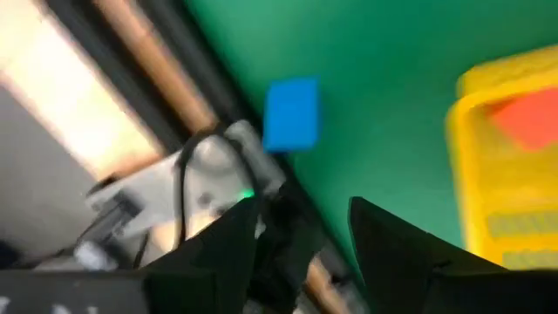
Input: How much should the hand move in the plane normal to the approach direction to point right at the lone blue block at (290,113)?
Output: 1 centimeter left, 3 centimeters up
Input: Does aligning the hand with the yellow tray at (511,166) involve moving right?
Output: yes
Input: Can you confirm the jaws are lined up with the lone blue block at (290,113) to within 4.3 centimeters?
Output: yes
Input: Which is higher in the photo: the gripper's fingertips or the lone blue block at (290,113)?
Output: the lone blue block at (290,113)
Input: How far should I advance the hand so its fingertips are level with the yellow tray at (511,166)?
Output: 3 centimeters
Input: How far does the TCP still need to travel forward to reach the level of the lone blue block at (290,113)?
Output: 5 centimeters
